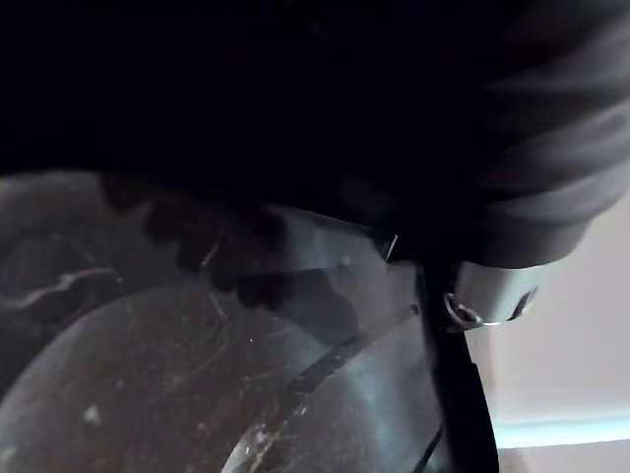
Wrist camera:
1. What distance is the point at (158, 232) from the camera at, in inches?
3 inches
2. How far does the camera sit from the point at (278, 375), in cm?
10 centimetres
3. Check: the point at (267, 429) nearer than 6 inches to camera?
Yes
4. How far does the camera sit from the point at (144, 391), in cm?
7 centimetres
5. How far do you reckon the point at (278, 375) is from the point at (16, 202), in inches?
3 inches
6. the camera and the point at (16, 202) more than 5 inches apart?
No
